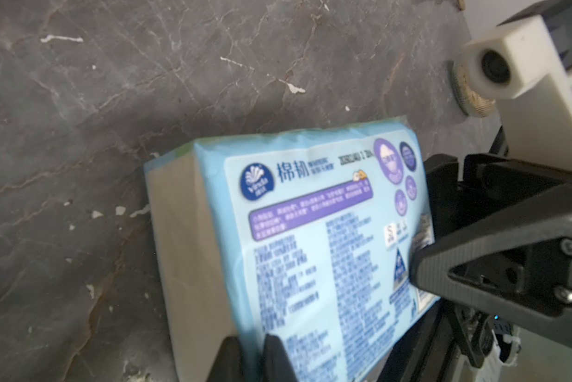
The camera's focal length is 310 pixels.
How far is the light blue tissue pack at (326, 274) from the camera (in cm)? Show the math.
Actual size ≈ 9.4 cm
Opposite edges: (268, 134), (367, 372)
Size in pixels = √((367 - 268)² + (372 - 134)²) = 258 px
Distance = focal length · actual size / size in pixels = 310 · 9.4 / 258 = 11.3 cm
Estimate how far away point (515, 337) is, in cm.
35.6
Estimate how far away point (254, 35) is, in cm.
19.5
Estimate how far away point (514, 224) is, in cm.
13.7
